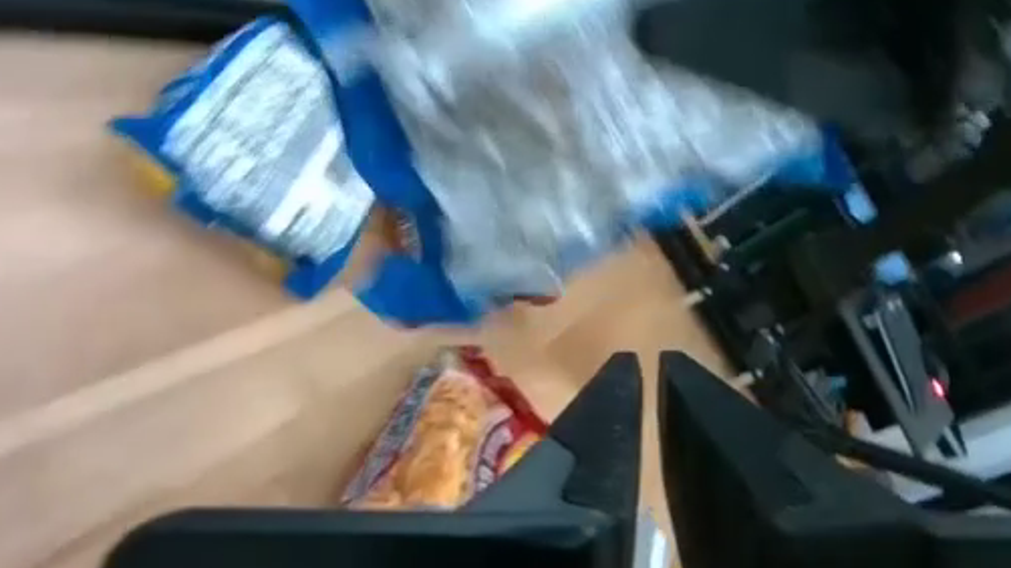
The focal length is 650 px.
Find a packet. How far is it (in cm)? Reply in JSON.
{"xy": [236, 144], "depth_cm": 28.9}
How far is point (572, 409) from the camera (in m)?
0.082
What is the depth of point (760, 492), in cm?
6.2
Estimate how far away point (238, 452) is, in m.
0.251
